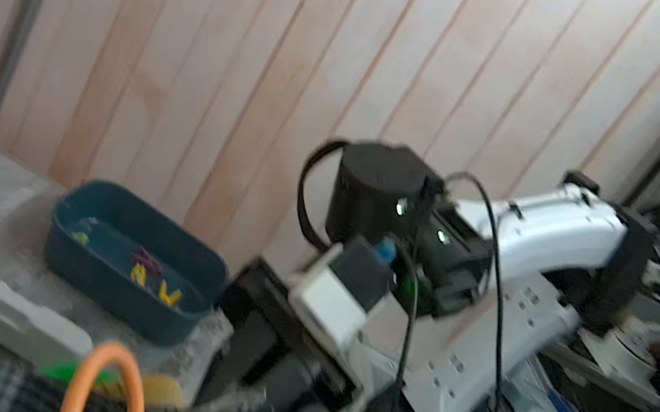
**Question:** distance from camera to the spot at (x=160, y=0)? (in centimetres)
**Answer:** 76.5 cm

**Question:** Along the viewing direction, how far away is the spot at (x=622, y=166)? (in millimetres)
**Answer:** 900 mm

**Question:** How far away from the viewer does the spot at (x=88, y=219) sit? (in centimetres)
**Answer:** 75.7 cm

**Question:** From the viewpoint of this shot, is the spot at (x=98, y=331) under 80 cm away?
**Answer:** yep

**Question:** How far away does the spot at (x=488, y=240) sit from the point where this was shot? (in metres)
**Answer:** 0.452 m

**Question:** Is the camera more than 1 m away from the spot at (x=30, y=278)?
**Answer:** nope

